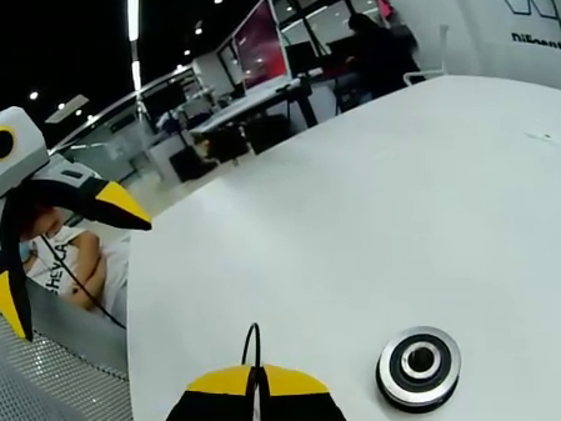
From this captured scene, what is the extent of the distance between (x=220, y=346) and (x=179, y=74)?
16.997ft

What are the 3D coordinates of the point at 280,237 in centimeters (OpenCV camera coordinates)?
(0.0, 2.7, 25.8)

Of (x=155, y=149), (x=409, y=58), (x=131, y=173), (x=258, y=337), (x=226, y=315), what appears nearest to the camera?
(x=258, y=337)

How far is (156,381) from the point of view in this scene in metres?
0.150

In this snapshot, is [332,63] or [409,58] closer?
[409,58]

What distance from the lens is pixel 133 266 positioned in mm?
326

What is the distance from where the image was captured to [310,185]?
336 mm

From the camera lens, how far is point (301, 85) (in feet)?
1.864

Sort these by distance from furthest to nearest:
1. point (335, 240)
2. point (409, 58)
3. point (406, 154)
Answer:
point (409, 58), point (406, 154), point (335, 240)

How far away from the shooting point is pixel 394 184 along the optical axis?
0.887ft

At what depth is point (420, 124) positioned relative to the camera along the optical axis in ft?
1.338

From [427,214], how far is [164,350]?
0.826 ft

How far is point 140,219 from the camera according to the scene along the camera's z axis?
15.5 cm

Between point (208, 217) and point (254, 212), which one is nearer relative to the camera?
point (254, 212)

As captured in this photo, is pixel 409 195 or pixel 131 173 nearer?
pixel 409 195

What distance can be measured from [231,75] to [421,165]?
4.980 m

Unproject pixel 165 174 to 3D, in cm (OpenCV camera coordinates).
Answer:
(-150.3, -50.3, 323.8)

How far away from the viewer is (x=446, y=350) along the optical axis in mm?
93

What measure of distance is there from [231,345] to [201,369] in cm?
2.8

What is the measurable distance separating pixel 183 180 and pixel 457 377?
3.485m

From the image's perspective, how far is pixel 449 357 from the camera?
9.0 cm

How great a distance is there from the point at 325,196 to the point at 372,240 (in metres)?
0.101

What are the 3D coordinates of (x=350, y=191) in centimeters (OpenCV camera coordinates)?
(7.8, -2.2, 28.9)
